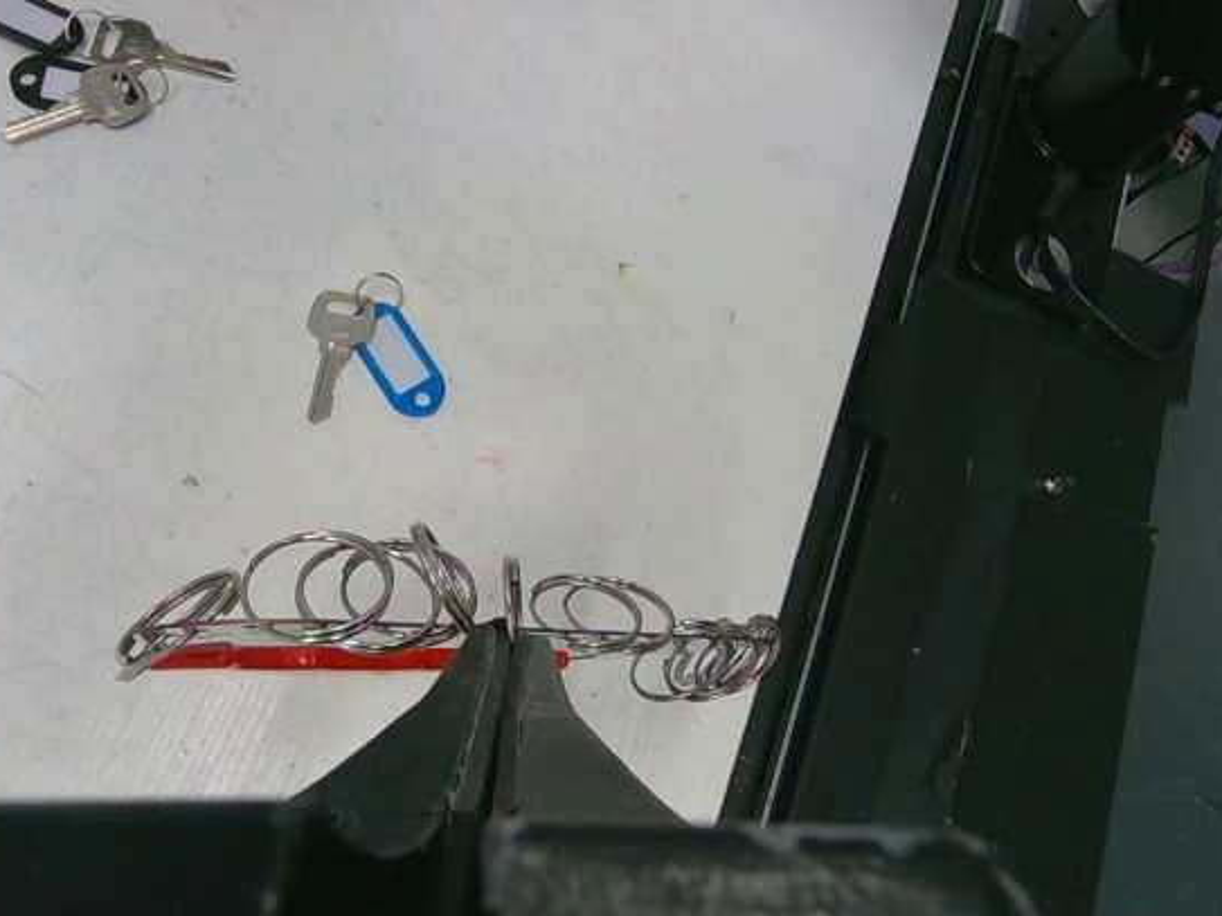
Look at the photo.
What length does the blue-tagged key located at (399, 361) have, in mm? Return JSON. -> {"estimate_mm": 40}
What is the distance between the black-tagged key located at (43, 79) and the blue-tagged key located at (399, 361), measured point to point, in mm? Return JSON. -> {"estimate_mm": 171}
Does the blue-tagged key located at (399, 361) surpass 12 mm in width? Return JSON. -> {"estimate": true}
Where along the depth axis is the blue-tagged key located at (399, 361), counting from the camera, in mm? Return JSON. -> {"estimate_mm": 334}
